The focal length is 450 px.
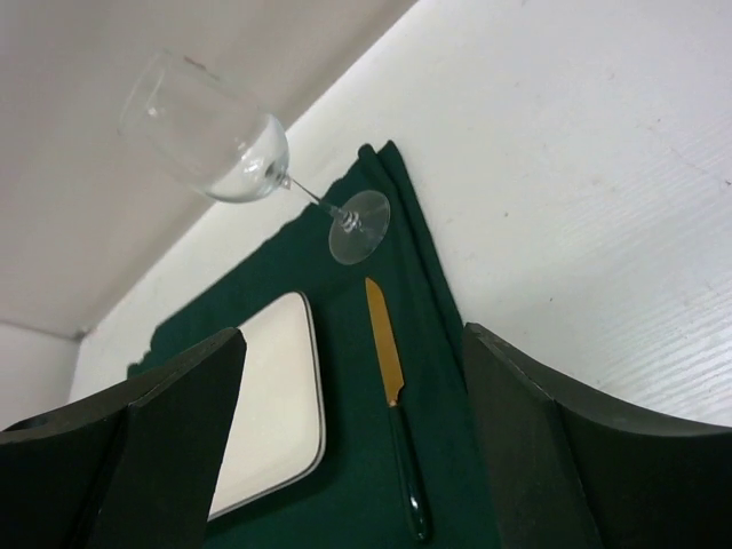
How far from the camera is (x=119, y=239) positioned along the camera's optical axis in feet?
2.389

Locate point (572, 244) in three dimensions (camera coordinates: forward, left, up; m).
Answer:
(0.274, -0.124, 0.020)

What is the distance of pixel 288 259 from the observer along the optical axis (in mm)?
463

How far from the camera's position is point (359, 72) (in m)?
0.527

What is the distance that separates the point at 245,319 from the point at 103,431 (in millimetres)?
413

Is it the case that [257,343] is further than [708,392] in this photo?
Yes

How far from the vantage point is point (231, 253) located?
568 mm

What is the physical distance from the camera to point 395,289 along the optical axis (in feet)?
1.135

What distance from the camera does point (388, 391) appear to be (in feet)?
1.024

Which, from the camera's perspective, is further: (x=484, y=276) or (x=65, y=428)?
(x=484, y=276)

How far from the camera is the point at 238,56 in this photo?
20.94 inches

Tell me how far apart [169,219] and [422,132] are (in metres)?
0.474

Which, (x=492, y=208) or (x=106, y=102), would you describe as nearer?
(x=492, y=208)

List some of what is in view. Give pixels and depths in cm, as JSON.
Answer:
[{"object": "knife", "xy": [396, 389], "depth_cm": 30.9}]

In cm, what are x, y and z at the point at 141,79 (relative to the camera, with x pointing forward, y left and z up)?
(52.4, 26.6, 23.2)

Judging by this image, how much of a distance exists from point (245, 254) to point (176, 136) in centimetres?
26.2

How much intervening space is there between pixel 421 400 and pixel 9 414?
82.6 cm

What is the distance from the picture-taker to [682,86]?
0.266 m
